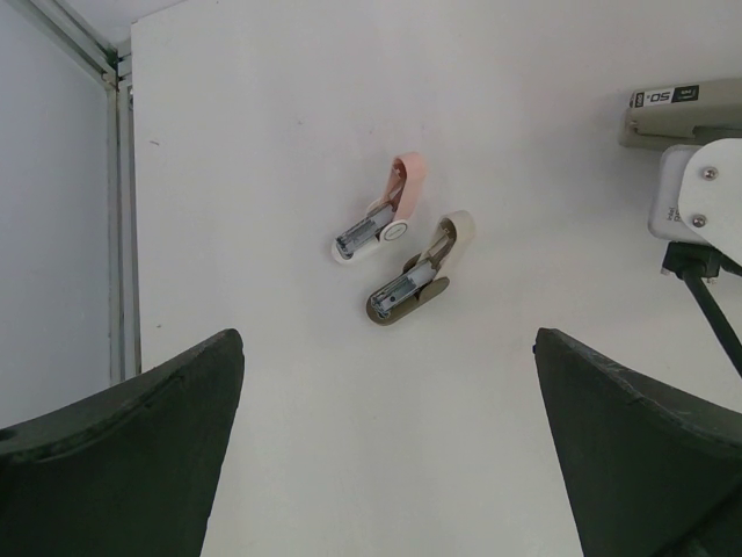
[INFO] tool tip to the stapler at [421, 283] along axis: 15.2 centimetres
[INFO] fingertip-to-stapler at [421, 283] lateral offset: Right: 2.2 centimetres
